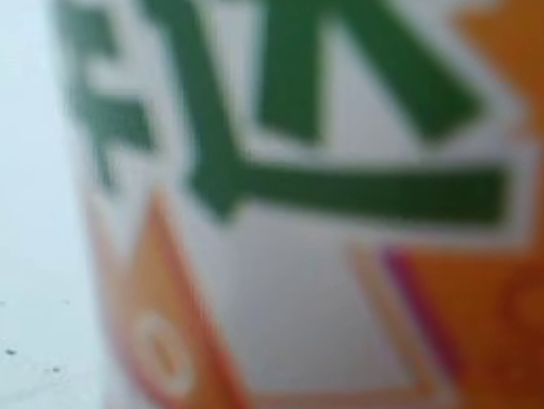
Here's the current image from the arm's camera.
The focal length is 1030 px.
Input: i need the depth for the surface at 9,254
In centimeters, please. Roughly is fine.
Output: I'd estimate 26 centimeters.
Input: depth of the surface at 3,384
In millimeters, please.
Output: I'd estimate 223 millimeters.
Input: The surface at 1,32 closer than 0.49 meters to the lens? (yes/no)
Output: yes
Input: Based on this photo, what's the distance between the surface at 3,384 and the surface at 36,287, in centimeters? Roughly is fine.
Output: Roughly 3 centimeters in a straight line.
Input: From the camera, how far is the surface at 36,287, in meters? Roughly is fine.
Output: I'd say 0.25 meters.
